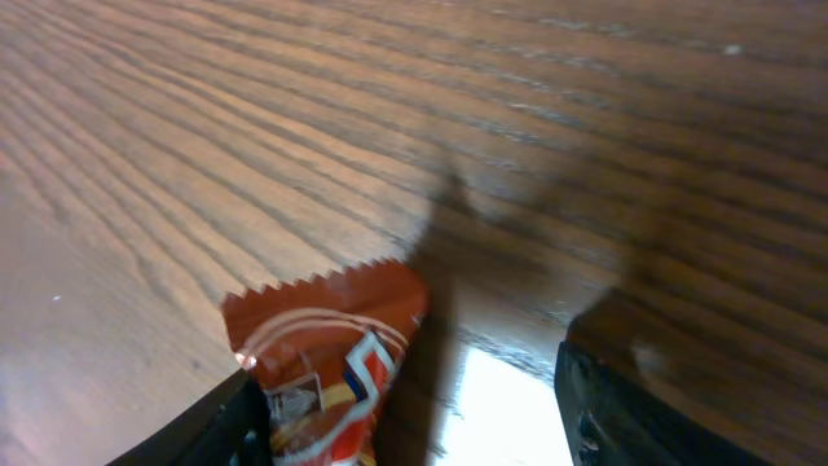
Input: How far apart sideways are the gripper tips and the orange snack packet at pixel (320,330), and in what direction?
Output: Maybe 18 millimeters left.
